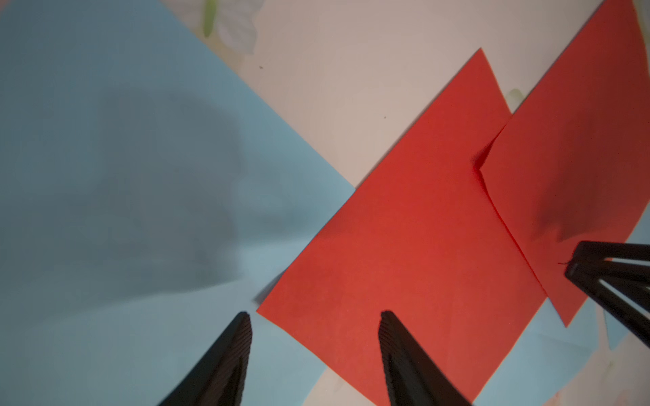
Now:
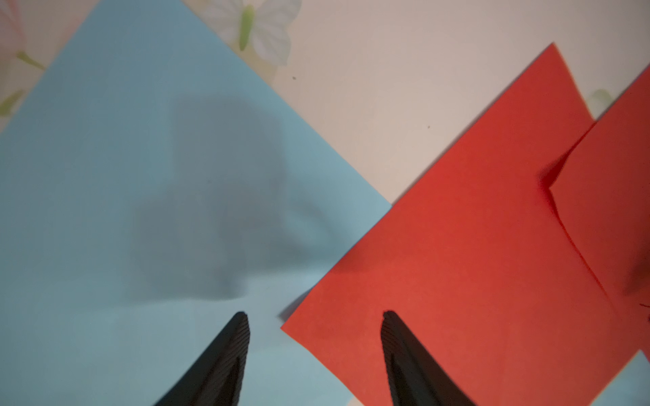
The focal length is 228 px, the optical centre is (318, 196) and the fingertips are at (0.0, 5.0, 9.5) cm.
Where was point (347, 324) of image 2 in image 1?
[319, 301]
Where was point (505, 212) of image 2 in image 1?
[448, 192]
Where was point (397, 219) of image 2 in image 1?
[361, 201]
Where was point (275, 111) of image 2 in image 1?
[242, 99]
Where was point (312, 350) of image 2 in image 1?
[287, 328]
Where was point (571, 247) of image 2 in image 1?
[497, 218]
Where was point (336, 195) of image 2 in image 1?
[304, 180]
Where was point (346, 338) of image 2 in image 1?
[318, 314]
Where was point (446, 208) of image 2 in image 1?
[401, 190]
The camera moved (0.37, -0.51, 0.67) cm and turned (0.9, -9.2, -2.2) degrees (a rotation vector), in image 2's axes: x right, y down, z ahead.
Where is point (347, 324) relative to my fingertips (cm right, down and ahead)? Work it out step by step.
In image 1: (319, 301)
Lens distortion: small, but non-square pixels can throw off triangulation
Estimated depth: about 11.8 cm
Right of the camera: about 1.5 cm
Down from the camera: about 6.2 cm
From the fingertips = (right, down, depth) - fingertips = (1.5, 6.2, 11.8) - (0.0, 5.0, 9.5) = (1.5, 1.2, 2.3) cm
Between the fingers? no
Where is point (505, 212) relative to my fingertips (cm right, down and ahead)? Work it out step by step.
In image 1: (448, 192)
Lens distortion: small
With the camera's turn undone = (448, 192) rotated by (-0.9, 9.2, 2.2) degrees = (502, 202)
Parallax in y = 202 - 212 = -10 px
Pixels from centre = 202 - 196 = 6 px
Depth = (focal length * move down - pixels from centre * move ahead) / parallax = (228 * (-0.51) - 6 * 0.67) / (-10) = (-116.28 - 4.02) / (-10) = -120.3 / (-10) = 12.0 cm
Right of the camera = (x - centre x) * depth / focal length = (505 - 318) * 12.0 / 228 = 9.8 cm
Down from the camera = (y - centre y) * depth / focal length = (212 - 196) * 12.0 / 228 = 0.8 cm
From the fingertips = (right, down, depth) - fingertips = (9.8, 0.8, 12.0) - (0.0, 5.0, 9.5) = (9.8, -4.2, 2.5) cm
Between the fingers? no
